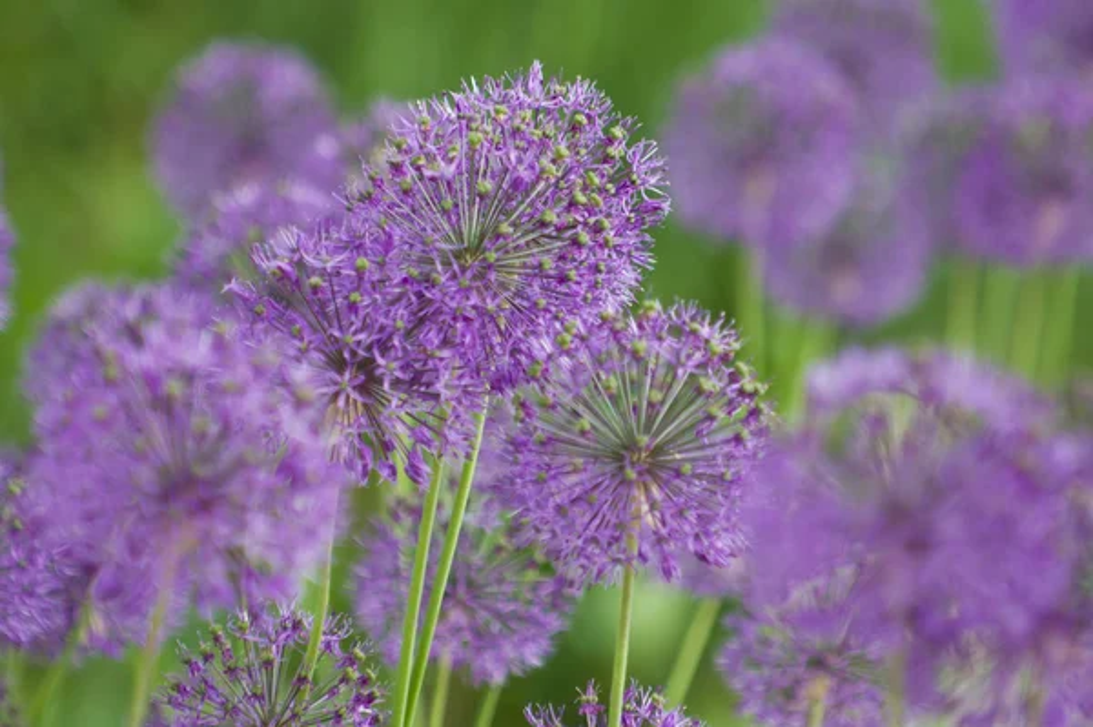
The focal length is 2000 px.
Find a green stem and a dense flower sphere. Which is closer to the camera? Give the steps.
Green stem: at (319, 611), depth ≈ 65.7 cm
Dense flower sphere: at (181, 465), depth ≈ 58.6 cm
Compare the depths: 58.6 < 65.7
Closer: dense flower sphere
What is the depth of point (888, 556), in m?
0.599
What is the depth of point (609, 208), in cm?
70.6
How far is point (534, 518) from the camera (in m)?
0.694
